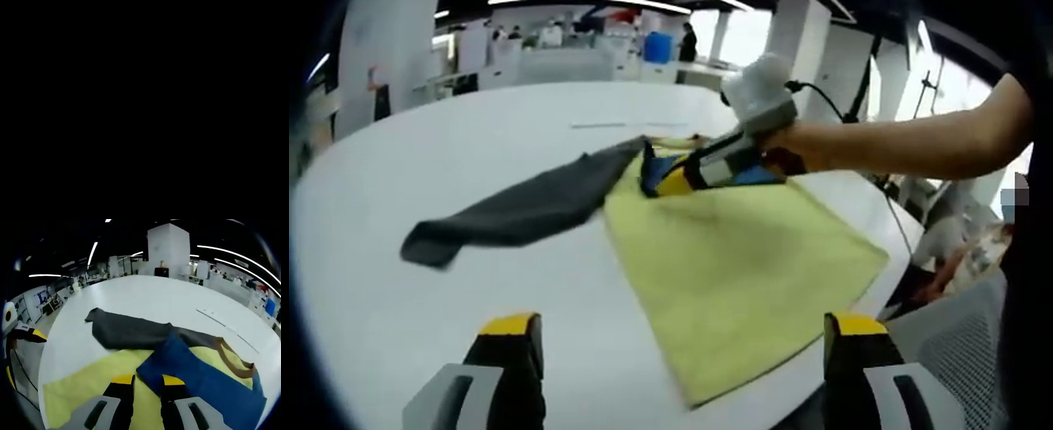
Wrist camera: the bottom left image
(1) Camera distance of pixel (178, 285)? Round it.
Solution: 58 cm
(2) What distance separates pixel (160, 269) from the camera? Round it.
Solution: 212 cm
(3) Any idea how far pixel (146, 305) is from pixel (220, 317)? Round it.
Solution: 28 cm
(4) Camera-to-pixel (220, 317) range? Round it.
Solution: 26 cm
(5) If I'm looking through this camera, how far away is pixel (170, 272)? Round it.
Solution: 217 cm
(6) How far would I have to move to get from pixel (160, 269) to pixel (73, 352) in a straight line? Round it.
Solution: 269 cm
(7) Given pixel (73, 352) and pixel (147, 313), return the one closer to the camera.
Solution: Pixel (73, 352)
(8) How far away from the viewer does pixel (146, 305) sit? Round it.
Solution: 33 cm
